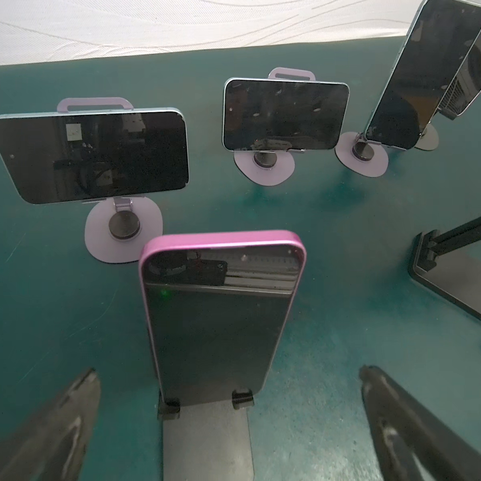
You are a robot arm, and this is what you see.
Question: left or right: which way does the pink-edged phone go to reach the black folding phone stand at <454, 274>?
A) left
B) right
Answer: B)

Question: Would the gripper's fingertips be past the black folding phone stand at <454, 274> after a 20 inches push forward?
A) Yes
B) No
Answer: A)

Question: For the black folding phone stand at <454, 274> to reach the pink-edged phone, which depth direction relative to the camera is needed: farther or closer?
A) closer
B) farther
Answer: A)

